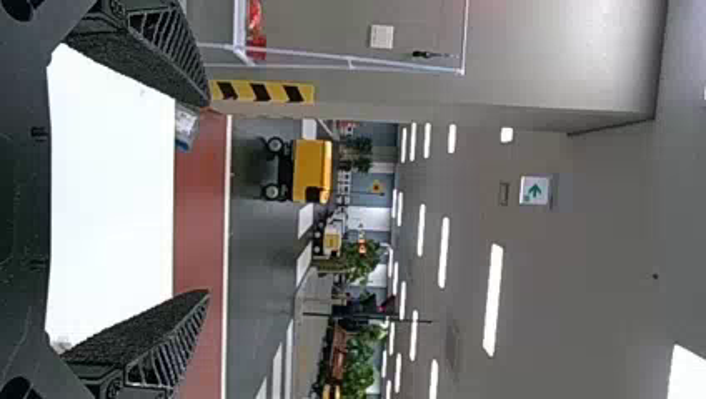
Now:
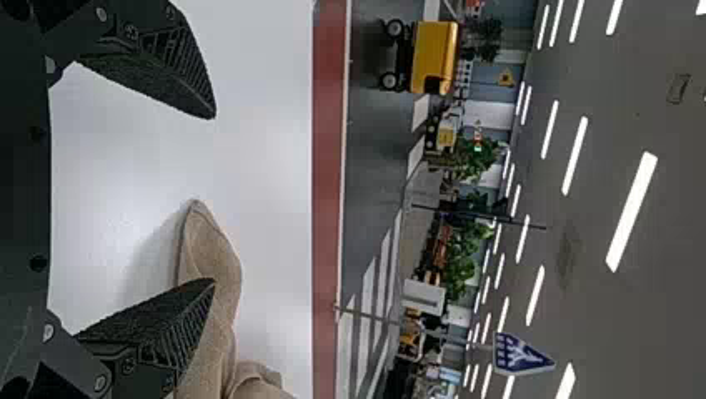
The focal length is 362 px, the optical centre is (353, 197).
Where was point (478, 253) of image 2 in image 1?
[375, 356]
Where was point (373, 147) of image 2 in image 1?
[259, 256]
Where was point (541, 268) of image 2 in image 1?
[434, 363]
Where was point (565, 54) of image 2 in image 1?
[423, 166]
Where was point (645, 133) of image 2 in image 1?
[491, 229]
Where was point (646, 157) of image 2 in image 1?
[495, 248]
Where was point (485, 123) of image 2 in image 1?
[367, 226]
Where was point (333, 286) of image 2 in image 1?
out of view
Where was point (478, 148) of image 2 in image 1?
[363, 250]
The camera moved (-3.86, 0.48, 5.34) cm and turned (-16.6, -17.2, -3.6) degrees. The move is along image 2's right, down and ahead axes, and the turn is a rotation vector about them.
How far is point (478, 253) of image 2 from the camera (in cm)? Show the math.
Same point in image 1: (375, 356)
Lens distortion: small
With the camera's turn undone = (375, 356) rotated by (16.6, 17.2, 3.6) degrees = (477, 252)
Parallax in x = 477 - 478 = -1 px, too small to triangulate
Depth ≈ 1416.6 cm
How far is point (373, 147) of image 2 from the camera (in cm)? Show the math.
Same point in image 1: (259, 256)
Lens distortion: small
With the camera's turn undone = (259, 256) rotated by (16.6, 17.2, 3.6) degrees = (370, 147)
Parallax in x = 370 - 373 = -3 px, too small to triangulate
Depth ≈ 420.7 cm
